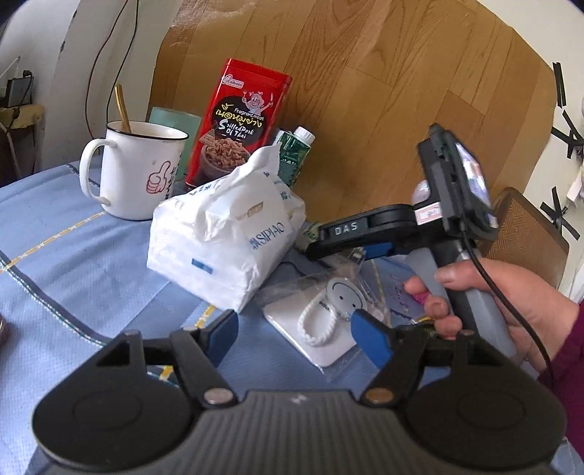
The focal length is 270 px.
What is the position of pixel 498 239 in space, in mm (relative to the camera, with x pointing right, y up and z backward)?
(373, 17, -409)

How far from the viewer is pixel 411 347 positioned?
3.20 inches

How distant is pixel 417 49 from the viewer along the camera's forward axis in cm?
31.9

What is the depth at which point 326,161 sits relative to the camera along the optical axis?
1.391 ft

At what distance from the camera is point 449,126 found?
372 mm

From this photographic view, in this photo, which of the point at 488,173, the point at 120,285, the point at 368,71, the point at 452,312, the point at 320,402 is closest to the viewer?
the point at 320,402

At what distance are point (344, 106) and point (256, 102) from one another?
0.166 meters

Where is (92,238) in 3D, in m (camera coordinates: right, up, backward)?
(-0.166, 0.008, -0.173)

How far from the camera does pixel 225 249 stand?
0.160m

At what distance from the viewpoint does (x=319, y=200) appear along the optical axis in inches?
17.74

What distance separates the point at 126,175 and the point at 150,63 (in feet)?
1.110

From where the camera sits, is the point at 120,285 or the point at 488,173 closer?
the point at 120,285

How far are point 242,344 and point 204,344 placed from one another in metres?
0.065

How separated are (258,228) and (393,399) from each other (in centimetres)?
14.7

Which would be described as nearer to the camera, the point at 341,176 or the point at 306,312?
the point at 306,312

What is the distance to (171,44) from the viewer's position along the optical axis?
1.077 ft

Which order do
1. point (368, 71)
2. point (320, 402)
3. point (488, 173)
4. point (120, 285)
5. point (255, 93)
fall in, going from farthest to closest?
point (488, 173), point (368, 71), point (255, 93), point (120, 285), point (320, 402)

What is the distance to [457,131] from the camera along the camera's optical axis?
0.373 meters

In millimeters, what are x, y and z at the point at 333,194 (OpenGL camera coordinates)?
(57, 91, -445)

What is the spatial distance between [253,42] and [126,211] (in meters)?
0.330

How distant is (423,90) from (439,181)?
291 mm

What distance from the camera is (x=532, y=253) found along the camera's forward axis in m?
0.410

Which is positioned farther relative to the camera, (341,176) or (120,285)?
(341,176)
